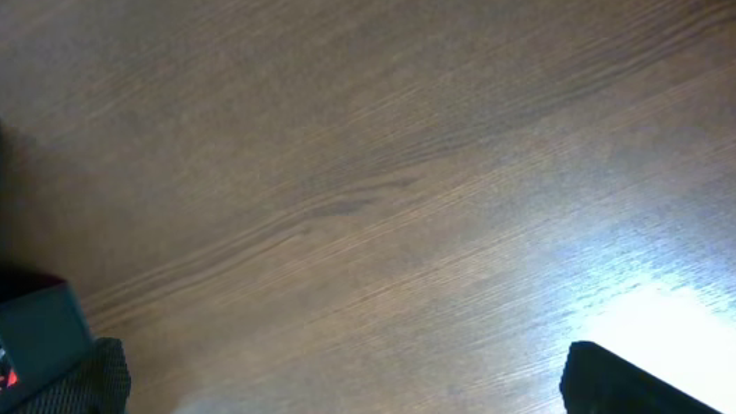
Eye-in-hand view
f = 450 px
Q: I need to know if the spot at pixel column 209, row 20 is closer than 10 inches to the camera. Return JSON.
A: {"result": false}
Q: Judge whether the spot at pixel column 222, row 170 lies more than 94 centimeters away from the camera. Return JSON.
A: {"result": false}
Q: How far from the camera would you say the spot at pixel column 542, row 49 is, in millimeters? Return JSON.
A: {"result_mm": 358}
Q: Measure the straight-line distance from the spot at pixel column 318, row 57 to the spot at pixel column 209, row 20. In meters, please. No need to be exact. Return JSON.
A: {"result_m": 0.10}
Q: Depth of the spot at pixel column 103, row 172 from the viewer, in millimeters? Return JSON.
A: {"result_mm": 399}
